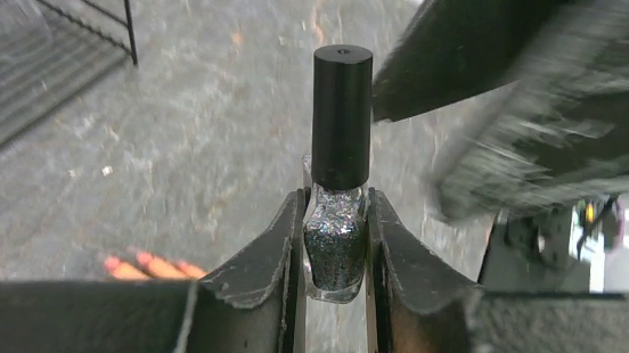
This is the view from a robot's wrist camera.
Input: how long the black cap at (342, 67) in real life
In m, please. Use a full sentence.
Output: In the real world, the longest dimension of the black cap at (342, 67) is about 0.036 metres.
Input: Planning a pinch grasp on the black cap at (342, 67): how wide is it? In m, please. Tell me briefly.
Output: The black cap at (342, 67) is approximately 0.014 metres in width.
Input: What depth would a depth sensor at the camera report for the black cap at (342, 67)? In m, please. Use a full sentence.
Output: The distance from the camera to the black cap at (342, 67) is 0.102 metres.
